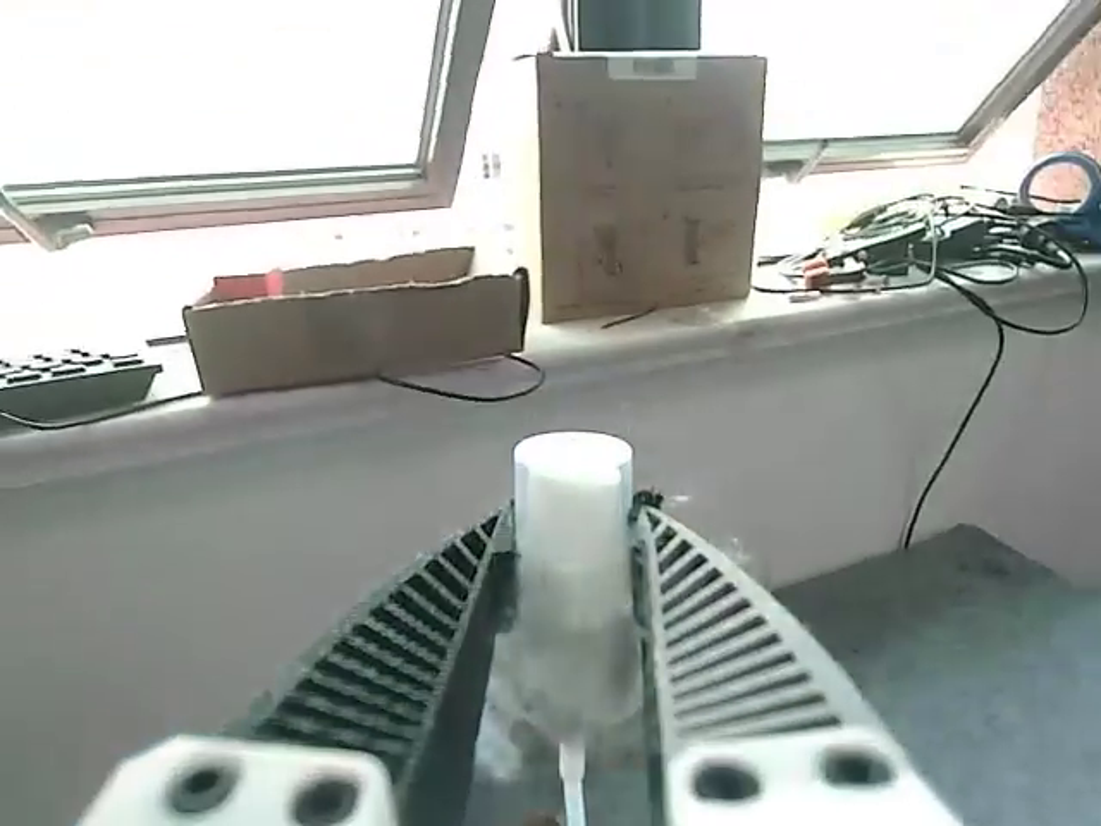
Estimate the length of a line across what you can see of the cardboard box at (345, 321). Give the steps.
Physical span: about 17.5 cm
Edges: (190, 341), (526, 298)
Apparent span = sqrt((526 - 190)^2 + (341 - 298)^2) = 339 px
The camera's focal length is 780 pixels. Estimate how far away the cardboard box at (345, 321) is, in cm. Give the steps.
Distance = focal length * physical span / apparent span = 780 * 17.5 / 339 = 40.3 cm
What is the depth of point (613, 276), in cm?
54.4
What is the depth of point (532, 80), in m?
0.482
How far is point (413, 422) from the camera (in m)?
0.487
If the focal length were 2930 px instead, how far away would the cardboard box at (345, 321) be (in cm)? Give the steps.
Distance = focal length * physical span / apparent span = 2930 * 17.5 / 339 = 151.3 cm
